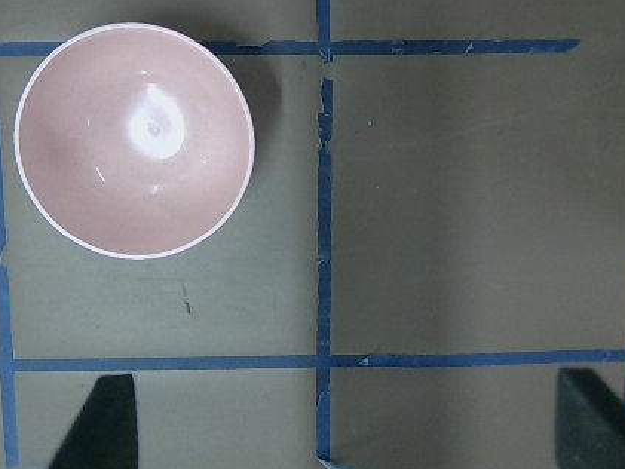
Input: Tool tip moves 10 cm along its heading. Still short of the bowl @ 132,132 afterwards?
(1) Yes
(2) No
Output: 1
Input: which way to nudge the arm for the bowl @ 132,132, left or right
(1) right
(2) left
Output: 2
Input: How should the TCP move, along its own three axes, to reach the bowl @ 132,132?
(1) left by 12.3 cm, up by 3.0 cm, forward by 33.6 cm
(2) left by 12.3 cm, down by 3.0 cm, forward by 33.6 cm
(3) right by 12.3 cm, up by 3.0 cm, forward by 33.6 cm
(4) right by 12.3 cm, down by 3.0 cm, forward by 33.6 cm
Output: 1
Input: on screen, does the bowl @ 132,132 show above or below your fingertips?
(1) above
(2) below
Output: 1
